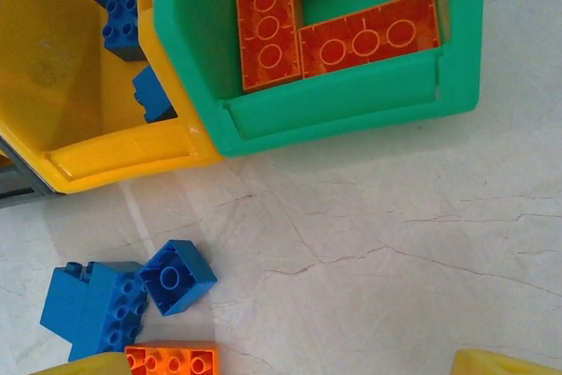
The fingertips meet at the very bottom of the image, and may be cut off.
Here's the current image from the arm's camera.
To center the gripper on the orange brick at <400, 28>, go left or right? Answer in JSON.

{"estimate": "right"}

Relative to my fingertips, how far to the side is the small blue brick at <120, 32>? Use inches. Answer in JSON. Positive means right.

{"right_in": -4.2}

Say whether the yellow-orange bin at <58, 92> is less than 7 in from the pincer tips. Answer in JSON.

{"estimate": false}

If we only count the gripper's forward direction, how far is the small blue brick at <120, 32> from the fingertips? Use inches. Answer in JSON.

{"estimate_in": 7.9}

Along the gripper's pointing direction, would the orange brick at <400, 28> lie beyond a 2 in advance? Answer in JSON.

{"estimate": true}

